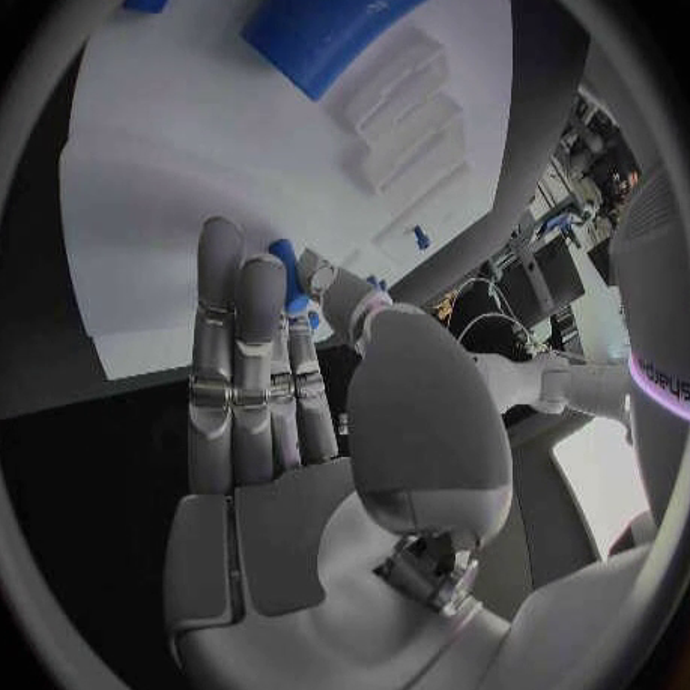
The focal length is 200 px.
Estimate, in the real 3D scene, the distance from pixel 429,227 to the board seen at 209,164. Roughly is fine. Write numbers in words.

Nine inches.

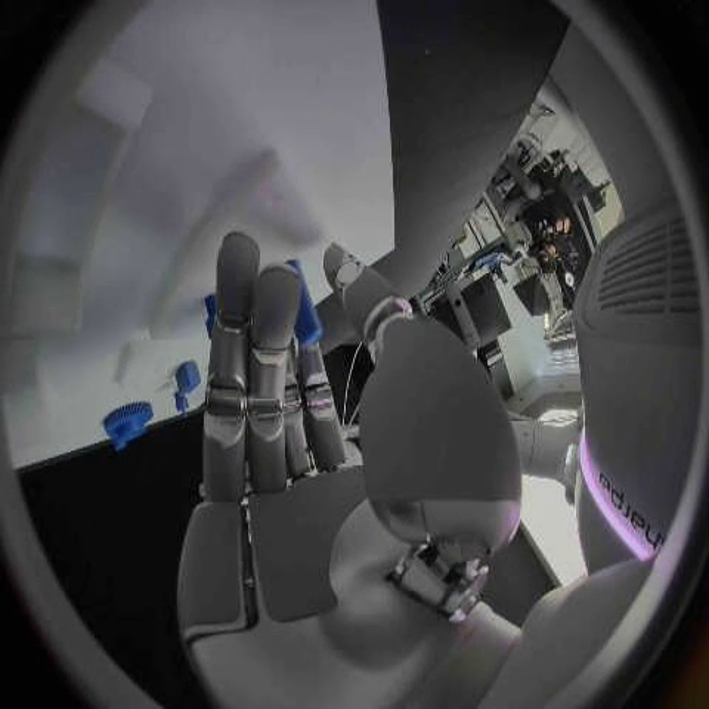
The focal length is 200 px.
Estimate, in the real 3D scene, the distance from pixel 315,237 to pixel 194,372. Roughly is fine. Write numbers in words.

Five inches.

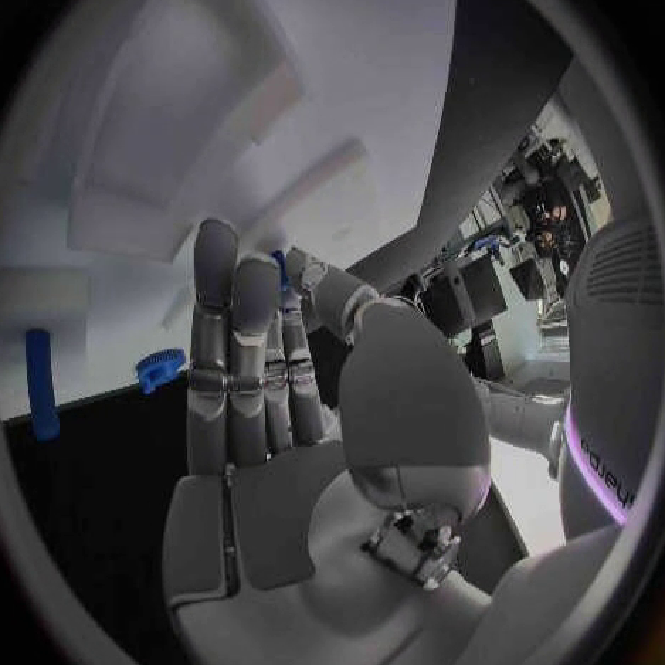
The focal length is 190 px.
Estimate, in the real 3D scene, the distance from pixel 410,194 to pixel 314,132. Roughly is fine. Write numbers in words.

Four inches.

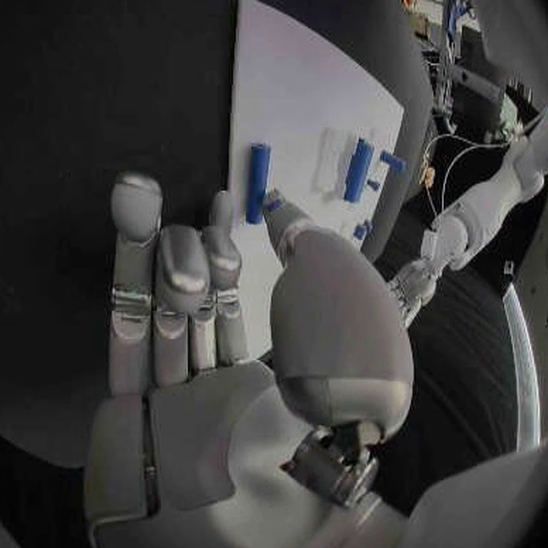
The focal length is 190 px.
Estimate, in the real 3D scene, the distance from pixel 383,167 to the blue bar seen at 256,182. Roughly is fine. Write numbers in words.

Thirteen inches.

